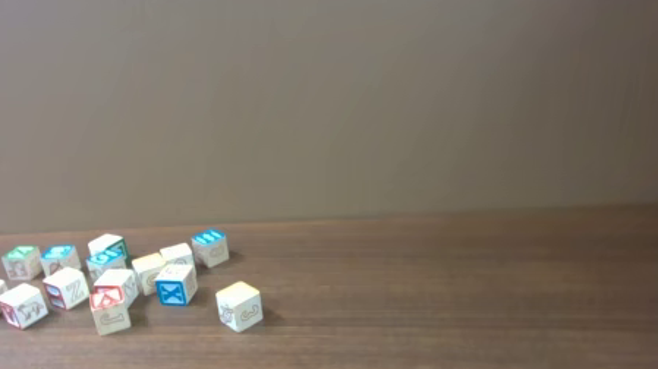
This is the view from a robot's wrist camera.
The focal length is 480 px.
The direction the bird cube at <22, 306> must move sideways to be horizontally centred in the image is right.
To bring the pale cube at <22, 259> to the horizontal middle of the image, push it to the right.
